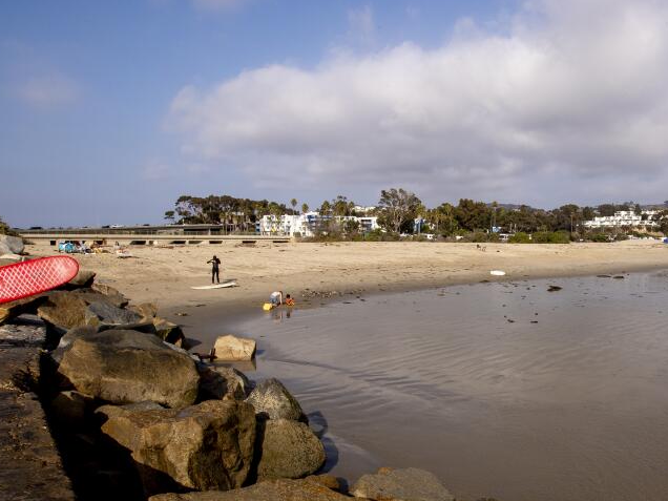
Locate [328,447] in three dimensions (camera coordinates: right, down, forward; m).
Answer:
(-0.07, 2.85, 8.22)

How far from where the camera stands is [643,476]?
262 inches

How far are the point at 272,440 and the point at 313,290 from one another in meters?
21.3

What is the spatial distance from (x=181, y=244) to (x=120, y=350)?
42921 millimetres

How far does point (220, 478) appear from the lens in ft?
19.7

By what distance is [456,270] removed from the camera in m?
39.4

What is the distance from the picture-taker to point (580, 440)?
7930mm

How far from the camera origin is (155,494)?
217 inches

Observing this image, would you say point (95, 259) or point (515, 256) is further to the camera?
point (515, 256)

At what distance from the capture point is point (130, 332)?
9202 millimetres

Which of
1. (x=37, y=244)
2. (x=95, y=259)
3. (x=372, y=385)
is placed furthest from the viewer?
(x=37, y=244)

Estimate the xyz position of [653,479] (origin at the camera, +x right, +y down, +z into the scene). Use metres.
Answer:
(4.09, 2.93, 6.55)

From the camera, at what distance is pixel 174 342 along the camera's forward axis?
45.4 ft

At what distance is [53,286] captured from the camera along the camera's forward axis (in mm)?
15496

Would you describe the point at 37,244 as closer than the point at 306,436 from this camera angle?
No

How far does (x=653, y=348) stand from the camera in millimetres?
14106

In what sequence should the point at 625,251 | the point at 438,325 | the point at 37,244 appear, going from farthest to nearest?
the point at 625,251
the point at 37,244
the point at 438,325

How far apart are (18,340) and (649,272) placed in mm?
44091

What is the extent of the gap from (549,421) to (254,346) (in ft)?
24.9

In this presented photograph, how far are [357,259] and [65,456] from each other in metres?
36.6

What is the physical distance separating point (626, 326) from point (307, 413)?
12688 mm

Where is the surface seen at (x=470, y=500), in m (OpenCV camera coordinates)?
(1.59, 2.95, 6.37)

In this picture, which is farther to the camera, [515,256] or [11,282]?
[515,256]
